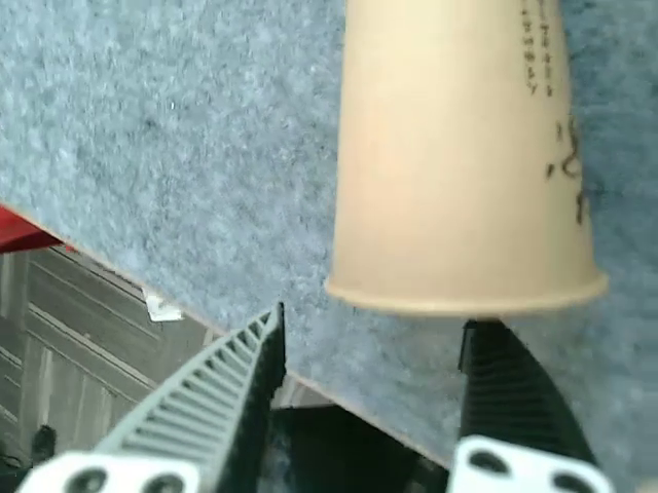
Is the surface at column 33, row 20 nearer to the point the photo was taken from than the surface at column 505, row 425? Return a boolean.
False
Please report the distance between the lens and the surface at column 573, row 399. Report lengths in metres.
Approximately 0.169 m
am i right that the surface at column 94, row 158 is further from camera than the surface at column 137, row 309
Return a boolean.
False
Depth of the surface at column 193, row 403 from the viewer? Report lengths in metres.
Approximately 0.091 m
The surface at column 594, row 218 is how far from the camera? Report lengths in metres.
Approximately 0.153 m
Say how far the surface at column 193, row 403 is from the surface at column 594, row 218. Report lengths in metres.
Approximately 0.136 m
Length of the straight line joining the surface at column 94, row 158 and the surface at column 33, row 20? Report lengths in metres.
Approximately 0.065 m
